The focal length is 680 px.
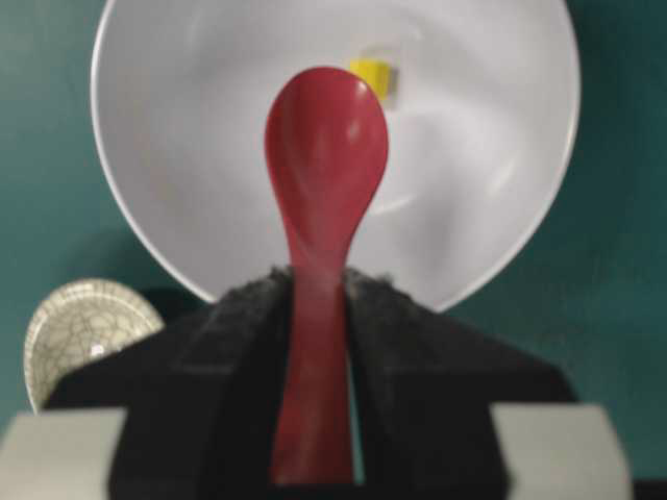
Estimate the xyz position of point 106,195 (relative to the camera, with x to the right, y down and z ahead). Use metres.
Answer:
(-0.095, -0.028, 0.289)

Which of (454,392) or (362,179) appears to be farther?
(362,179)

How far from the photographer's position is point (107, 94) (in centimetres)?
21.8

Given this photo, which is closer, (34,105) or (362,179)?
(362,179)

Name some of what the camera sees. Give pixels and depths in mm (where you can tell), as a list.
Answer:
- bowl (479,156): 246 mm
- block (370,76)
- spoon (325,136)

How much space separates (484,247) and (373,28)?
3.70 inches

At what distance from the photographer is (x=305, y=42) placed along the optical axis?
25.8cm

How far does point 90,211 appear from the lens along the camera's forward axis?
0.29m

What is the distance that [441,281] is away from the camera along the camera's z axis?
230 millimetres

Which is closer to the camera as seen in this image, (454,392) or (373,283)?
(454,392)

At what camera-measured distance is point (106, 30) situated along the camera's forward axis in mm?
212

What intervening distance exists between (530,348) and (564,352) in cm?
1.4

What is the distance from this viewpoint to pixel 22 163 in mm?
289

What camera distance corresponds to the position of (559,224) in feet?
0.92

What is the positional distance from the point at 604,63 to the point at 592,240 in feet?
0.23

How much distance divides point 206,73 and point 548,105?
122mm

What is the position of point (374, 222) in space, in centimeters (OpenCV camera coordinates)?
(1.7, -1.4, 26.0)

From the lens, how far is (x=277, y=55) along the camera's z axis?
0.26 metres
